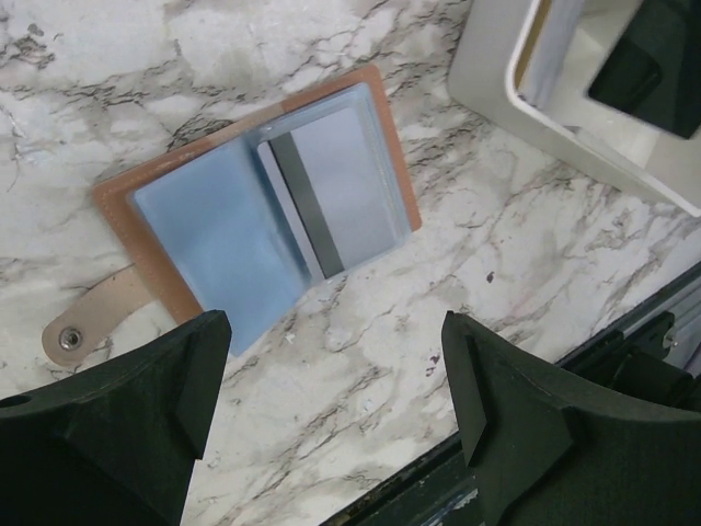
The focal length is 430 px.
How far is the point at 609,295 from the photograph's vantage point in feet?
1.47

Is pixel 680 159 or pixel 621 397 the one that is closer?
pixel 621 397

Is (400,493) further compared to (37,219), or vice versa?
(400,493)

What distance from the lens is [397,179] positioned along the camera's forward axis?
0.26m

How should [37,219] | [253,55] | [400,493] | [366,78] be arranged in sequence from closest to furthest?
[37,219], [253,55], [366,78], [400,493]

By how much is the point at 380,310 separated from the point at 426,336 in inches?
2.14

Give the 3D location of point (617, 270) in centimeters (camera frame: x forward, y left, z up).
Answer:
(44.0, -27.2, -0.2)

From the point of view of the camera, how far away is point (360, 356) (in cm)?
30.6

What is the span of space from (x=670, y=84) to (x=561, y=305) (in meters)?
0.26

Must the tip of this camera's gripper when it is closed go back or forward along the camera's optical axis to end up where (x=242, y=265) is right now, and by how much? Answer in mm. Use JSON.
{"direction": "forward", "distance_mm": 72}

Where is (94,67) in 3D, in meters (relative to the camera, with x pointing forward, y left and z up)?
(0.180, 0.110, 0.085)

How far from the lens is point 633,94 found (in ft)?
0.65

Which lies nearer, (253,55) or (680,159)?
(253,55)

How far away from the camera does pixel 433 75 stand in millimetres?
261

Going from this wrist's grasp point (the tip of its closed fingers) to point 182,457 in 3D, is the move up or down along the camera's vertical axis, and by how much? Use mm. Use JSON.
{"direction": "down", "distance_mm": 30}

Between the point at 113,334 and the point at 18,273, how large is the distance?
0.05 meters

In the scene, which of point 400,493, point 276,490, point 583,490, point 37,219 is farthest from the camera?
point 400,493

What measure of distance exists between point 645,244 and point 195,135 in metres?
0.46

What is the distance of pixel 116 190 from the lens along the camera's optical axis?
19.1 cm

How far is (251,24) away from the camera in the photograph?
20.4cm

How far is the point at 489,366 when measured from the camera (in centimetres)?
10.4

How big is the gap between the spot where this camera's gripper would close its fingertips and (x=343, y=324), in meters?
0.14

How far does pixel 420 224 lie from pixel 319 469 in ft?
0.65

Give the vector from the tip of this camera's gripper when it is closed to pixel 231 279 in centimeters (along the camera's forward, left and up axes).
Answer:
(6.8, 5.5, 1.3)

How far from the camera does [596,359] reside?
0.47m

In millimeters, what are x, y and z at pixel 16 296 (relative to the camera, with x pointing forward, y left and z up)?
(193, 153, -13)

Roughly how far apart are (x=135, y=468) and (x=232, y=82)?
0.18 m
